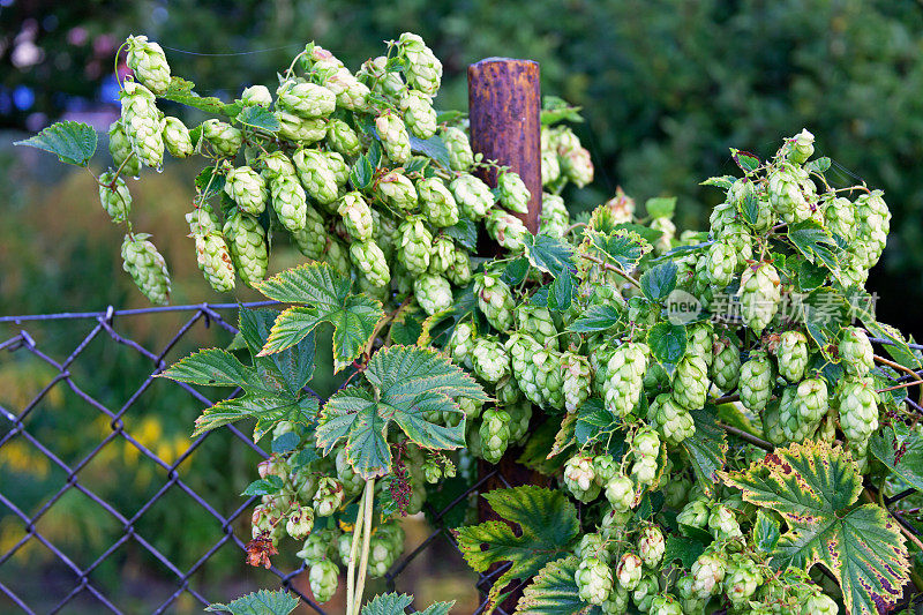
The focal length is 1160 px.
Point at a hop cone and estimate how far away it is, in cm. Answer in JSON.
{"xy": [247, 246], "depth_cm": 62.5}
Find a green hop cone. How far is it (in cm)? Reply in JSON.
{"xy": [142, 124], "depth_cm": 58.4}
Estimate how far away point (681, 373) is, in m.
0.578
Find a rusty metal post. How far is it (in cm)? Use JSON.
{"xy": [515, 150], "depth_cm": 70.1}
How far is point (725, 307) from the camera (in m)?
0.595
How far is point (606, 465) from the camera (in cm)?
58.5
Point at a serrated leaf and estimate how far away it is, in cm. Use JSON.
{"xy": [830, 522], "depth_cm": 60.0}
